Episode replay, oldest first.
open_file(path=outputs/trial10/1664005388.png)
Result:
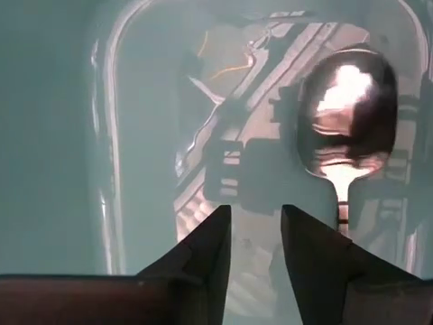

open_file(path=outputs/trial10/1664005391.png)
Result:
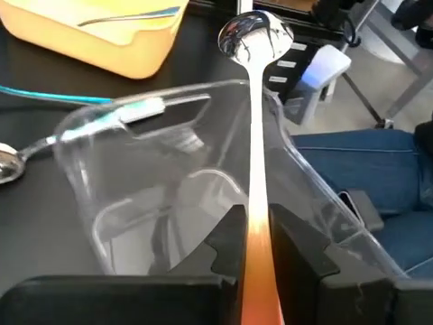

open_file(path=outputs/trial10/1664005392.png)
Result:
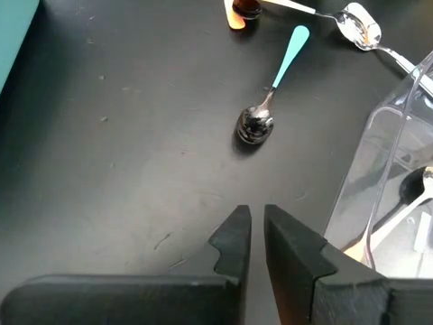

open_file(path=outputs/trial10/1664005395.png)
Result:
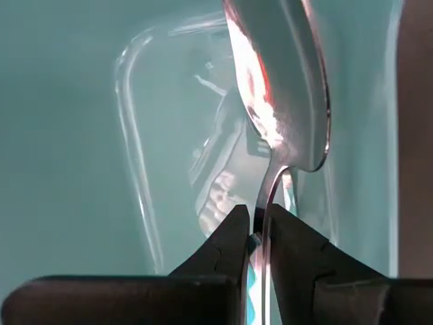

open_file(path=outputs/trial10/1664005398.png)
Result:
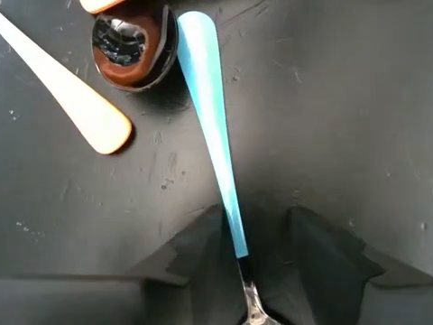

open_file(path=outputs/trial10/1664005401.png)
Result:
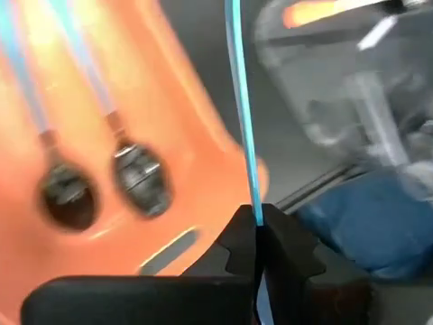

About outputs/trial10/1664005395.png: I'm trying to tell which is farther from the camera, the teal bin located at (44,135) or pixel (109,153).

Pixel (109,153).

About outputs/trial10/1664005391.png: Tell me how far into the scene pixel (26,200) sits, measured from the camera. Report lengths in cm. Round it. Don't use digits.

Twenty-four centimetres.

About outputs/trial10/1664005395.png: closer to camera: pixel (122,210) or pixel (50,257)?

Pixel (50,257).

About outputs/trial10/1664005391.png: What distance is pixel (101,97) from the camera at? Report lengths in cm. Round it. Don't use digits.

Thirty-three centimetres.

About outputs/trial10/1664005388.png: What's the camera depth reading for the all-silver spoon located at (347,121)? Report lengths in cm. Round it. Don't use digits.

Eleven centimetres.

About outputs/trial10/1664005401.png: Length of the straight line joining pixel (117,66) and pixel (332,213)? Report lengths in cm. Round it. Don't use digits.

Twenty-six centimetres.

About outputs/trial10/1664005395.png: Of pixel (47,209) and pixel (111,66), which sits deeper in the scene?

Pixel (111,66).

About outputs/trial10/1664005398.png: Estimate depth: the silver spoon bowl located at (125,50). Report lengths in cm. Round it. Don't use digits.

Nine centimetres.

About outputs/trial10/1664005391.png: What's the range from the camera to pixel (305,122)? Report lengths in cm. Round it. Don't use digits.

One hundred four centimetres.

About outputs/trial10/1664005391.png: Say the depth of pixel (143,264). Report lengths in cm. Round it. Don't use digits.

Twenty-three centimetres.

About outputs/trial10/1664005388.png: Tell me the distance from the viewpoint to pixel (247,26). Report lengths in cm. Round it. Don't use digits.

Twelve centimetres.

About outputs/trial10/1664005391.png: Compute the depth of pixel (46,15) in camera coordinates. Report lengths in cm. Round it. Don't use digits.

Thirty-one centimetres.

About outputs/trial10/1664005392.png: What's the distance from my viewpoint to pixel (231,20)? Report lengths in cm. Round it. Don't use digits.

Thirty-two centimetres.

